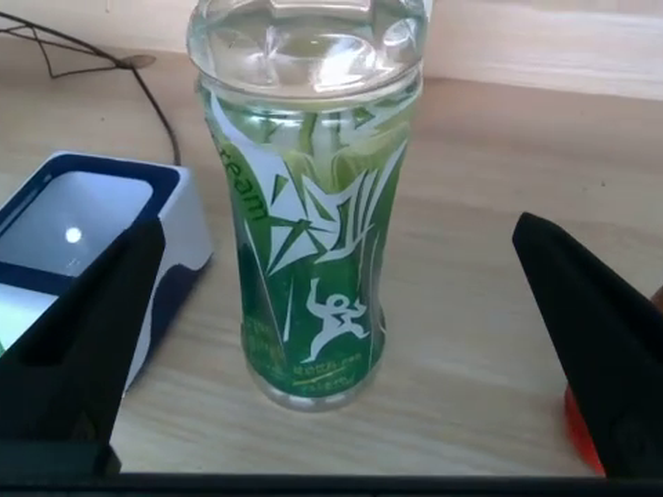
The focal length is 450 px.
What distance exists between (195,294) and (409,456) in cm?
14.8

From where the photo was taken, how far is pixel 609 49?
43.8cm

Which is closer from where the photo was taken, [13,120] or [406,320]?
[406,320]

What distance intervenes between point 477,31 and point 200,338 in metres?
0.404

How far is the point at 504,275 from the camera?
285mm

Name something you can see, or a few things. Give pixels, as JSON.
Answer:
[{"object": "scanner", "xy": [76, 262]}]

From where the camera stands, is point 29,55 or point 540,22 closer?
point 540,22

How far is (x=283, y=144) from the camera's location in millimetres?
118

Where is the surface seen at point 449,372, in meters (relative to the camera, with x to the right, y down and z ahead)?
(0.061, 0.064, 0.237)

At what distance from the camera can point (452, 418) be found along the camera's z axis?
21.9 cm

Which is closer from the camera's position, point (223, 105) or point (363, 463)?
point (223, 105)

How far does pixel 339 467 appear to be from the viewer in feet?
0.659

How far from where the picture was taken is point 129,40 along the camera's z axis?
558 mm

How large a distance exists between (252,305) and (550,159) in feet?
0.989

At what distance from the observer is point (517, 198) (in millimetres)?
339

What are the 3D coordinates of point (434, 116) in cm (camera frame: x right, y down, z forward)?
(9.6, -12.4, 42.8)

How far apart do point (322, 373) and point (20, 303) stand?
0.134m

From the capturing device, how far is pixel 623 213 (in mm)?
329
